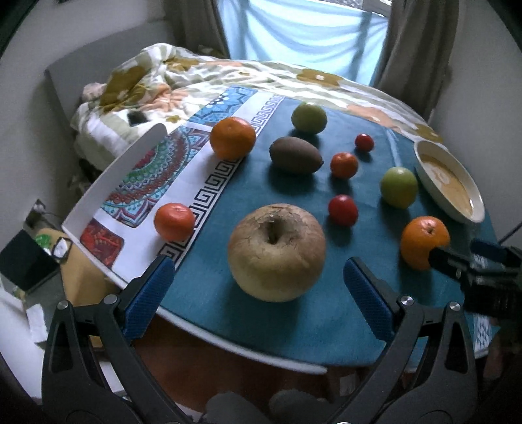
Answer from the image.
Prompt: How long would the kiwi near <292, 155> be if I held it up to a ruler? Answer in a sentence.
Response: Measured along its longest side, the kiwi near <292, 155> is about 6.4 centimeters.

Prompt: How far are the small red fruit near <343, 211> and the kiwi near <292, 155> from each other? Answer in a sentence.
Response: The distance separating the small red fruit near <343, 211> and the kiwi near <292, 155> is roughly 8.4 centimeters.

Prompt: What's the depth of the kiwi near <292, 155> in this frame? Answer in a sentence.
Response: The kiwi near <292, 155> lies at roughly 22.2 centimeters from the camera.

